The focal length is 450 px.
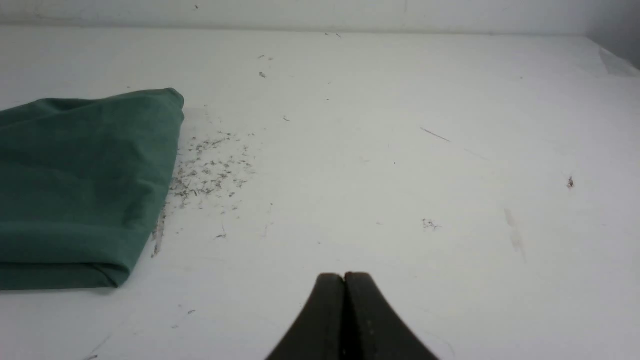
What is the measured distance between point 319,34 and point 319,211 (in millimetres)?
460

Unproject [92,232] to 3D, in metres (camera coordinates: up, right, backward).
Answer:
(-0.030, -0.157, -0.303)

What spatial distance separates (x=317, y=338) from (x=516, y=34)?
2.631 ft

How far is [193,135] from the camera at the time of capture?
465 mm

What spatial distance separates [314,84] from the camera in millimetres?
578

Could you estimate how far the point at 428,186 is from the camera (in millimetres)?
404

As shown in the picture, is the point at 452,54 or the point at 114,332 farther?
the point at 452,54

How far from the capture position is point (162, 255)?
0.328 m

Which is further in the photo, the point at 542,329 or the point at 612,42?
the point at 612,42

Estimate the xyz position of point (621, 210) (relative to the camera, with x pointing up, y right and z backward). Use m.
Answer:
(-0.019, 0.244, -0.382)

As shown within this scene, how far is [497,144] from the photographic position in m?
0.464

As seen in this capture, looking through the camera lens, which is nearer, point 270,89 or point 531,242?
point 531,242

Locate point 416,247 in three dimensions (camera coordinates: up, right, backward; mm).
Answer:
(-44, 65, -340)

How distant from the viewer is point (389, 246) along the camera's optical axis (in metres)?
0.340

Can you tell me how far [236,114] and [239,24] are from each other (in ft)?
1.078

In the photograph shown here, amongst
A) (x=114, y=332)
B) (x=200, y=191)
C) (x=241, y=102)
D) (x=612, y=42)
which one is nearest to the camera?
(x=114, y=332)

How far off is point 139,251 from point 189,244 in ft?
0.127

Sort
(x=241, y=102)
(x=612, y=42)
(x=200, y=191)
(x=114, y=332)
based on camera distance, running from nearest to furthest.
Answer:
(x=114, y=332) < (x=200, y=191) < (x=241, y=102) < (x=612, y=42)

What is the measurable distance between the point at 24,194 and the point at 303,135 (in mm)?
248

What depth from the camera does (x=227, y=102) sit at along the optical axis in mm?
530

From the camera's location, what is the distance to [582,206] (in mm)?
386

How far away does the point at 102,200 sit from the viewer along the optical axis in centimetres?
33.2

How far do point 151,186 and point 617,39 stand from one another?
2.606 ft
